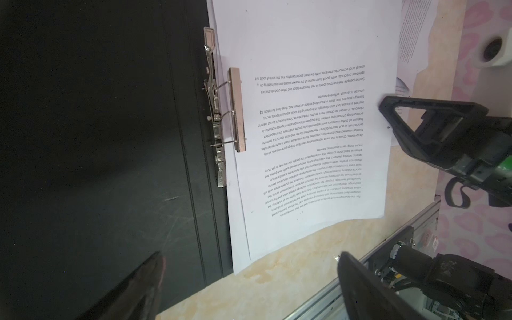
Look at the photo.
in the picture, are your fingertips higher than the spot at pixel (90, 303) Yes.
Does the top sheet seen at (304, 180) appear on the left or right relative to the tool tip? Going by the photo, right.
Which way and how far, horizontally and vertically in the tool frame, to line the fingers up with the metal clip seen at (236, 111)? It's 0.010 meters left and 0.053 meters up.
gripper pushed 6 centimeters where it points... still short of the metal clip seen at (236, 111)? yes
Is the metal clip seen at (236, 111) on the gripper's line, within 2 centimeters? no
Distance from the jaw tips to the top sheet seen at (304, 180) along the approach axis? Around 0.146 meters forward.
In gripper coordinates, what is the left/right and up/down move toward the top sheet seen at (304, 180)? It's 0.078 meters right and 0.047 meters down.
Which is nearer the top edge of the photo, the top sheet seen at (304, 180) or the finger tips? The top sheet seen at (304, 180) is nearer the top of the photo than the finger tips.
